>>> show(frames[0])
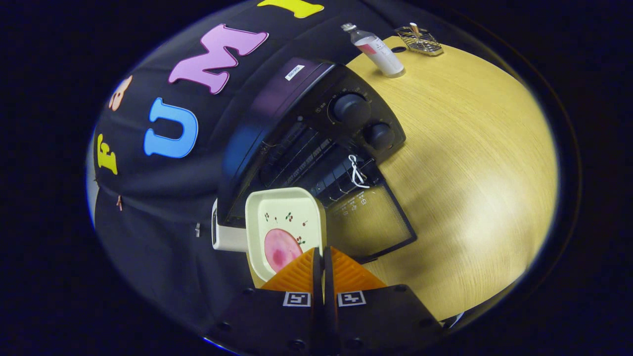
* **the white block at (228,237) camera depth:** 42.8 cm
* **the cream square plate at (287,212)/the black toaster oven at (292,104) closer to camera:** the black toaster oven
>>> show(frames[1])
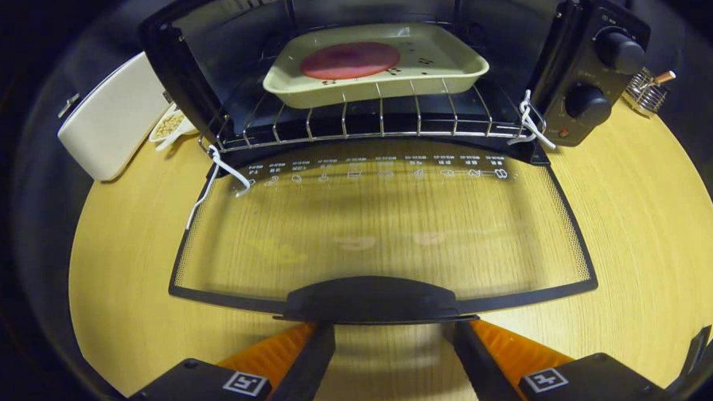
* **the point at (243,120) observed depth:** 19.6 cm
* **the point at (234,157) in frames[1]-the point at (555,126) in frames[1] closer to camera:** the point at (555,126) in frames[1]
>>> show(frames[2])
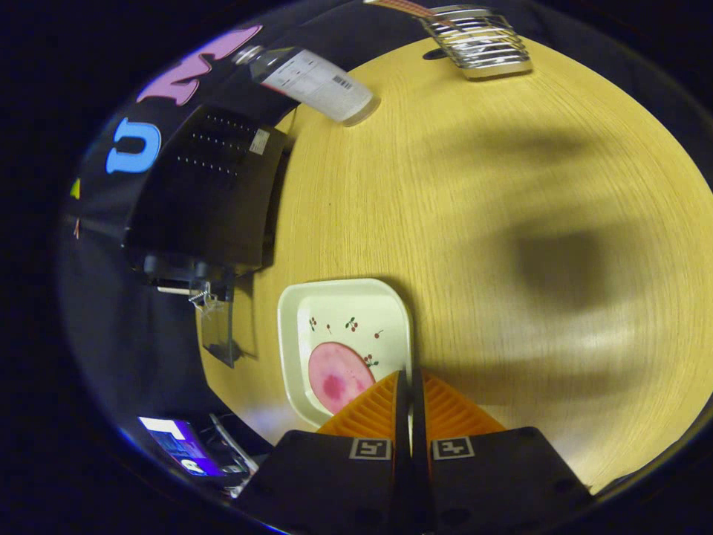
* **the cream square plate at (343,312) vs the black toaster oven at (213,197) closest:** the cream square plate
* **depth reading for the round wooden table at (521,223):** 11.0 cm
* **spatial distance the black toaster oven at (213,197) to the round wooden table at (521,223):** 29.3 cm
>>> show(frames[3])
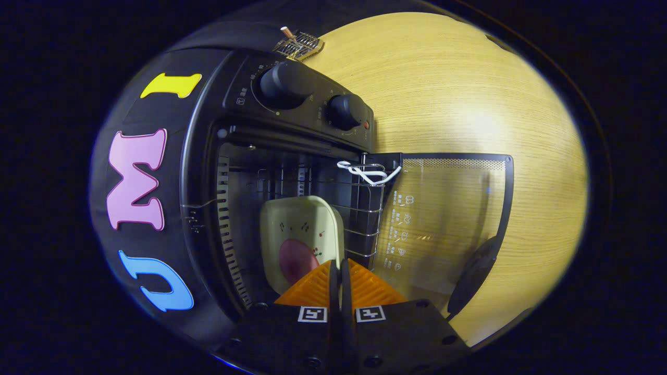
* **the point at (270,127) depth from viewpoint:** 9.1 cm
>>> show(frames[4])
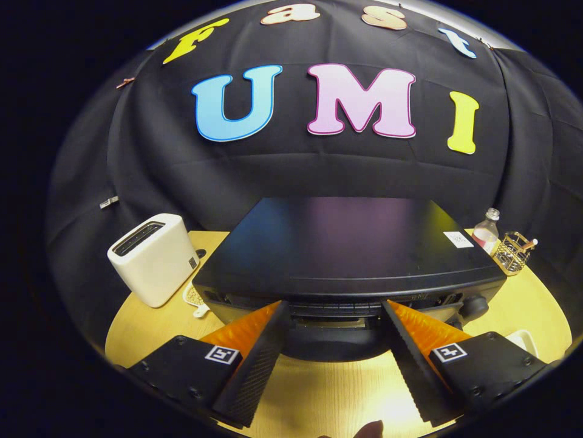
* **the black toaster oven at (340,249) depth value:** 18.8 cm
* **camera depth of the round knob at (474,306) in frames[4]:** 11.4 cm
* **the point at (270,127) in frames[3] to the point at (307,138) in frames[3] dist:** 3.1 cm
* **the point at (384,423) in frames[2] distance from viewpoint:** 8.2 cm
